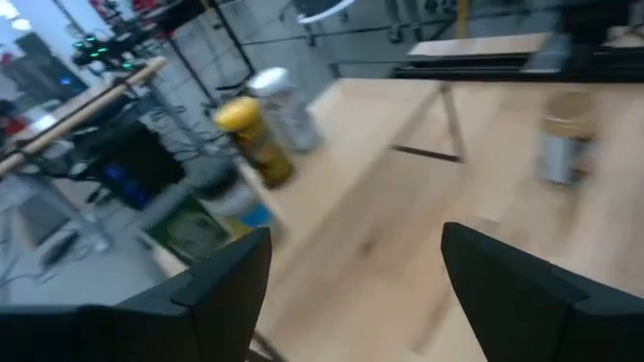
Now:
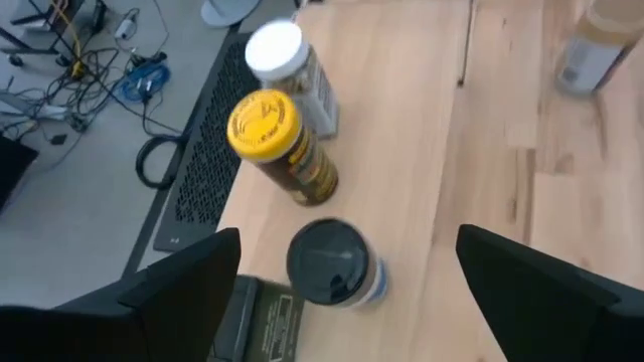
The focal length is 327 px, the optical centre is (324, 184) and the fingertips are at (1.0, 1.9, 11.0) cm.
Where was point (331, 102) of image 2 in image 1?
[309, 128]
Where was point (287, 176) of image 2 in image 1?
[242, 148]
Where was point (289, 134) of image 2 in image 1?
[241, 117]
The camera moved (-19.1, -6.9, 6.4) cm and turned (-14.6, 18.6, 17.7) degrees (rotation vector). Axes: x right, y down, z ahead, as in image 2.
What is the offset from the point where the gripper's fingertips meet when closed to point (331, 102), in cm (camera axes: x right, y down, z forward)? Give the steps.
In image 1: (309, 128)
Lens distortion: small
With the camera's turn undone = (309, 128) rotated by (14.6, -18.6, -17.7) degrees = (158, 55)
Parallax in x = 158 - 331 = -173 px
Pixels from centre = 158 - 324 = -166 px
Depth = (focal length · move right - pixels from centre · move ahead) / parallax = (327 · (-19.1) - (-166) · 6.4) / (-173) = (-6245.7 - (-1062.4)) / (-173) = -5183.3 / (-173) = 30.0 cm
Right of the camera = (x - centre x) · depth / focal length = (331 - 324) · 30.0 / 327 = 0.6 cm
Down from the camera = (y - centre y) · depth / focal length = (102 - 184) · 30.0 / 327 = -7.5 cm
Offset = (right, down, depth) - fingertips = (0.6, -7.5, 30.0) - (1.0, 1.9, 11.0) = (-0.4, -9.4, 19.0) cm
Would closing now pinch that exact spot? no
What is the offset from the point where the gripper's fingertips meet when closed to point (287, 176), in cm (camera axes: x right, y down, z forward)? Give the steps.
In image 1: (242, 148)
Lens distortion: small
With the camera's turn undone = (242, 148) rotated by (14.6, -18.6, -17.7) degrees = (82, 99)
Parallax in x = 82 - 287 = -205 px
Pixels from centre = 82 - 324 = -242 px
Depth = (focal length · move right - pixels from centre · move ahead) / parallax = (327 · (-19.1) - (-242) · 6.4) / (-205) = (-6245.7 - (-1548.8)) / (-205) = -4696.9 / (-205) = 22.9 cm
Right of the camera = (x - centre x) · depth / focal length = (287 - 324) · 22.9 / 327 = -2.6 cm
Down from the camera = (y - centre y) · depth / focal length = (176 - 184) · 22.9 / 327 = -0.6 cm
Offset = (right, down, depth) - fingertips = (-2.6, -0.6, 22.9) - (1.0, 1.9, 11.0) = (-3.6, -2.5, 11.9) cm
Would closing now pinch that exact spot? no
